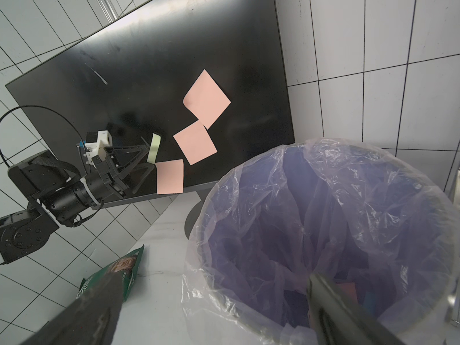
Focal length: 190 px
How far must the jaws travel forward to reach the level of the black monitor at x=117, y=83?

14.9 inches

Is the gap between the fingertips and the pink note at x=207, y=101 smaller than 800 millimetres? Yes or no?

yes

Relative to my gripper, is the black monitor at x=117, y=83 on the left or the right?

left

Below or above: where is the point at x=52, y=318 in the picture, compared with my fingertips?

below

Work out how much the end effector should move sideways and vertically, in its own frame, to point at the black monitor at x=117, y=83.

left 8.4 inches, up 2.5 inches

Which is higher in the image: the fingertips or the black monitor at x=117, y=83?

the black monitor at x=117, y=83

